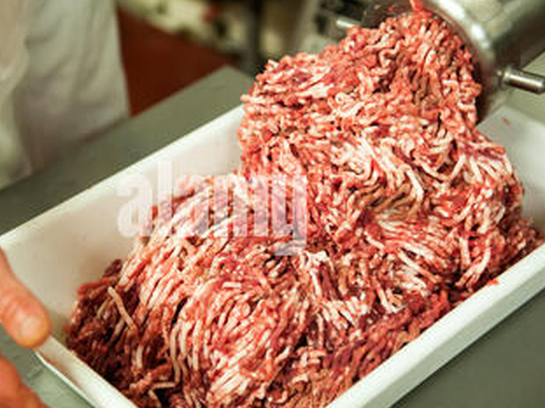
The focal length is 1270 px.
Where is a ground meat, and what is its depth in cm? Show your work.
Location: (323, 275)
Endpoints: (141, 405), (474, 83)
Span in pixels = √((474 − 141)² + (405 − 83)²) = 463 px
Actual span ≈ 34.0 cm
Depth = focal length × actual span ÷ span in pixels = 1270 × 34.0 ÷ 463 = 93.3 cm
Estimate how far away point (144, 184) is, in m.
1.019
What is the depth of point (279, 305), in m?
0.889
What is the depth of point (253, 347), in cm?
87.0
